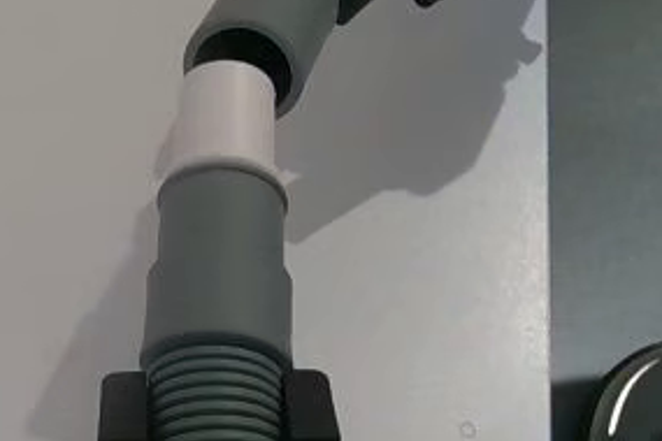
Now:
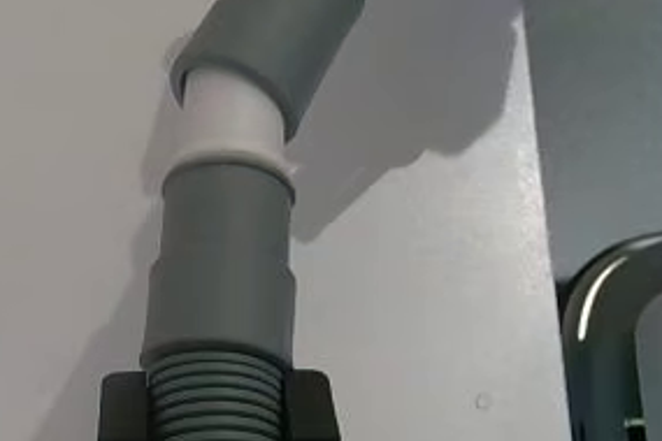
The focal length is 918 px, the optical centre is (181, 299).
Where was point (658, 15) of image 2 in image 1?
out of view
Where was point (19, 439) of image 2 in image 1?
[19, 414]
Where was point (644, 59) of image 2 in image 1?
out of view
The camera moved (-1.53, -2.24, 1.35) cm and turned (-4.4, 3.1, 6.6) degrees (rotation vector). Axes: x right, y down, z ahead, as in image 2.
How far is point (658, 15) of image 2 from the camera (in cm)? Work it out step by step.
In image 1: out of view, so can't triangulate
Estimated depth: about 103.9 cm
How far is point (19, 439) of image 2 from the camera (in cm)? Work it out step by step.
In image 1: (19, 414)
Lens distortion: small
Without the rotation = (19, 414) rotated by (4.4, -3.1, -6.6) degrees = (-21, 365)
Shift in y = 365 - 439 = -74 px
Pixels from centre = 365 - 299 = 66 px
Depth = (focal length * move down - pixels from centre * move ahead) / shift = (918 * (-2.24) - 66 * 1.35) / (-74) = (-2056.32 - 89.1) / (-74) = -2145.42 / (-74) = 29.0 cm
